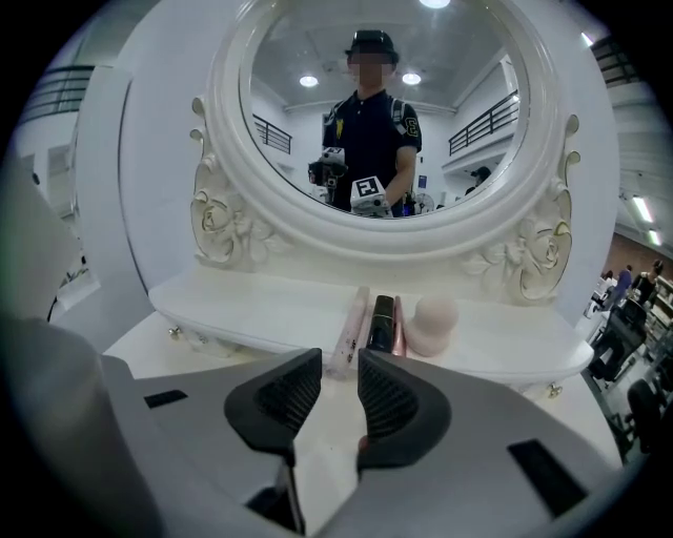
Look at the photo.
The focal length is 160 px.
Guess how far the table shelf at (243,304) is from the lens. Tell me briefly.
The distance between the lens and the table shelf at (243,304) is 17.8 cm.
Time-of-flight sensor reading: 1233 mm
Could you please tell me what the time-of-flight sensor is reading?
The time-of-flight sensor is reading 1233 mm.
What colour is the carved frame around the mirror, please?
The carved frame around the mirror is white.
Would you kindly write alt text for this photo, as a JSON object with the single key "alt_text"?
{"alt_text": "Wide-angle view from a gripper facing a white vanity with an ornate mirror, with several small cosmetic-like items on its shelf and a person in a dark shirt and hat reflected in the glass."}
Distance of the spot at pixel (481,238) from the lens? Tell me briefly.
In camera coordinates, the spot at pixel (481,238) has a depth of 14.7 cm.
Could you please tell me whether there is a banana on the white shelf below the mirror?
No, there isn't.
